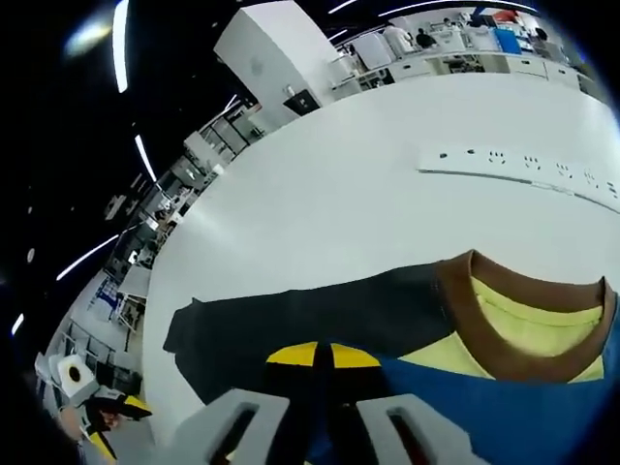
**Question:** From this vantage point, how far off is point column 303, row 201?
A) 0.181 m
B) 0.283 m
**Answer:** B

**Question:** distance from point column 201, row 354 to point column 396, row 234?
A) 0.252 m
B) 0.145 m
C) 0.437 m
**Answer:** A

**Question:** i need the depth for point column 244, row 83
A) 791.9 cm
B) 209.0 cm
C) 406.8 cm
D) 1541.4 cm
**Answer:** B

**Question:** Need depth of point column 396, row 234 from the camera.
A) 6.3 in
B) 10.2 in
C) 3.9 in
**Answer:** A

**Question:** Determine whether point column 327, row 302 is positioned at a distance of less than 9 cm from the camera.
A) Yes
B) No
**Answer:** B

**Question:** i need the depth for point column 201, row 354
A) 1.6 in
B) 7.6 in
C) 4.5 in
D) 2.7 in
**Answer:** B

